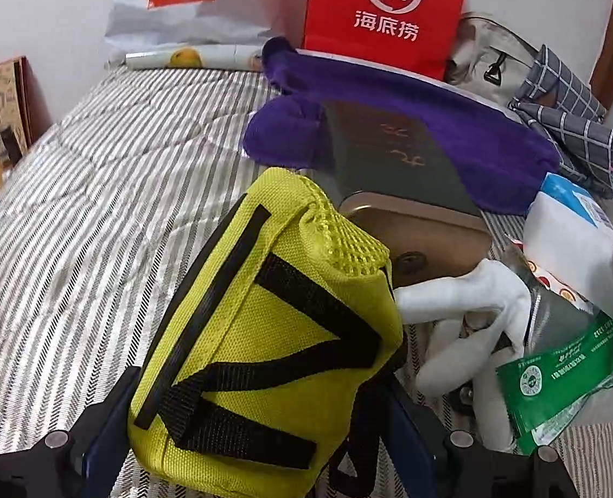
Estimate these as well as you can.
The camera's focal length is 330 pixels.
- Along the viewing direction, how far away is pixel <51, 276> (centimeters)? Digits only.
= 15.2
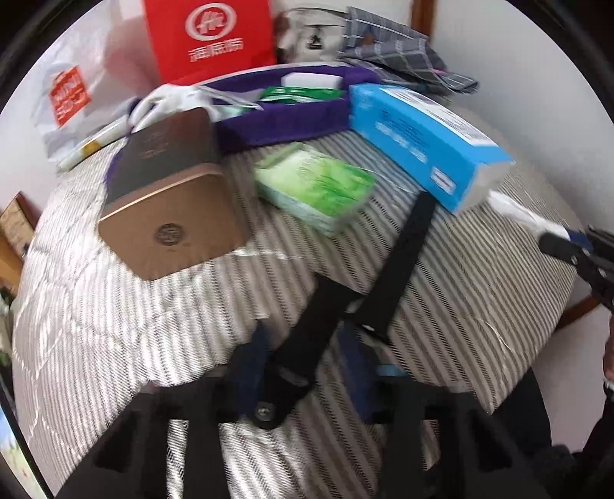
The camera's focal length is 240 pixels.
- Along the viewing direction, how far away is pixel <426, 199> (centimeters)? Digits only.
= 17.4
